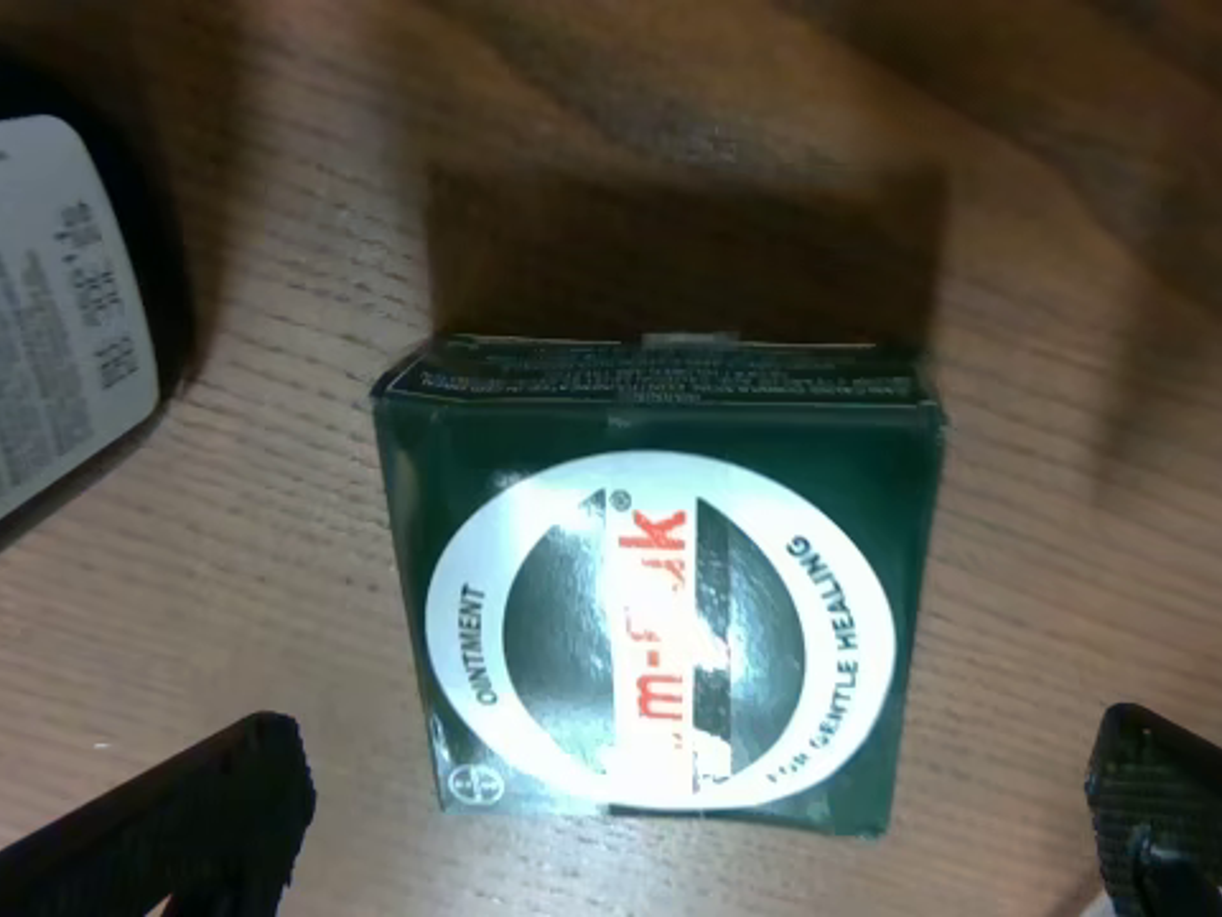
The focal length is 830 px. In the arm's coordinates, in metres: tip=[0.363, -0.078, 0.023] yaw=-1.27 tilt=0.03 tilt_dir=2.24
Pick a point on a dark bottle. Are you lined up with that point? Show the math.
Dark bottle: pixel (24, 301)
Where the gripper would land: (674, 711)
Offset right in the image ~ -0.065 m
Offset up in the image ~ 0.051 m
Image right, in the arm's axes = (cos(yaw), sin(yaw)) = (cos(-1.27), sin(-1.27)) = (0.296, -0.955)
Image up, in the arm's axes = (-sin(yaw), cos(yaw)) = (0.955, 0.296)
Move = offset right * image right + offset up * image up = -0.065 * (0.296, -0.955) + 0.051 * (0.955, 0.296) = (0.029, 0.077) m
Goal = tip + move = (0.363, -0.078) + (0.029, 0.077) = (0.392, -0.001) m
Distance to move = sqrt(0.029**2 + 0.077**2) = 0.082 m
Lined up (within 0.02 m)? 0.082 >= 0.02, so no
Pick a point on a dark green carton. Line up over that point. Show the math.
Dark green carton: pixel (663, 497)
Where the gripper would land: (674, 711)
Offset right in the image ~ -0.002 m
Offset up in the image ~ 0.031 m
Image right, in the arm's axes = (cos(yaw), sin(yaw)) = (cos(-1.27), sin(-1.27)) = (0.296, -0.955)
Image up, in the arm's axes = (-sin(yaw), cos(yaw)) = (0.955, 0.296)
Move = offset right * image right + offset up * image up = -0.002 * (0.296, -0.955) + 0.031 * (0.955, 0.296) = (0.029, 0.011) m
Goal = tip + move = (0.363, -0.078) + (0.029, 0.011) = (0.392, -0.067) m
Distance to move = sqrt(0.029**2 + 0.011**2) = 0.031 m
Lined up to begin with (within 0.02 m)? 0.031 >= 0.02, so no
